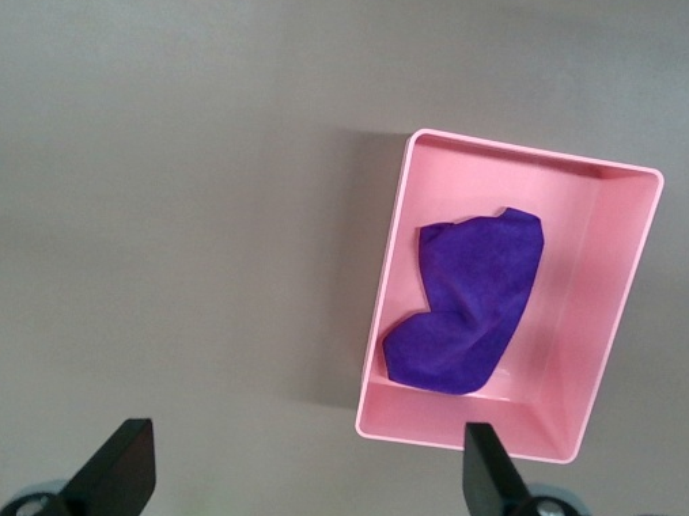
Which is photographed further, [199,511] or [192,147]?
[199,511]

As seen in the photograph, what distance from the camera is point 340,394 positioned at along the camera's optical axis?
649 mm

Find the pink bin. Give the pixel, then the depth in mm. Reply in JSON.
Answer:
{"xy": [619, 308], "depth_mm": 509}

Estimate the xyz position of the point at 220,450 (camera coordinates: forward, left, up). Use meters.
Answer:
(0.672, 0.156, -0.243)

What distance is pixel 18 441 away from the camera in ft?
2.190

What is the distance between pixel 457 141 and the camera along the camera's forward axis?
21.85 inches

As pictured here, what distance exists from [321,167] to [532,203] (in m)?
0.236

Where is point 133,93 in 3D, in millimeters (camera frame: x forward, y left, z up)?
(546, 220, 173)

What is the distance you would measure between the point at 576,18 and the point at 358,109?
0.792ft

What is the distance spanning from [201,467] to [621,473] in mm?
541

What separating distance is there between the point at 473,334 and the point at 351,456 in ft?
0.762

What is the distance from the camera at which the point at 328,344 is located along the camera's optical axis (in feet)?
2.065

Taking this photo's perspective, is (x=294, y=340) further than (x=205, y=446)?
No

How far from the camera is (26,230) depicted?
0.588m

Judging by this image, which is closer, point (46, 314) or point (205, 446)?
point (46, 314)

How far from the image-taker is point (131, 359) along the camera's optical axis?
63.4cm

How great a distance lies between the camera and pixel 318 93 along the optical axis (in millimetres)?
546

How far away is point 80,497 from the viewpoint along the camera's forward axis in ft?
0.376
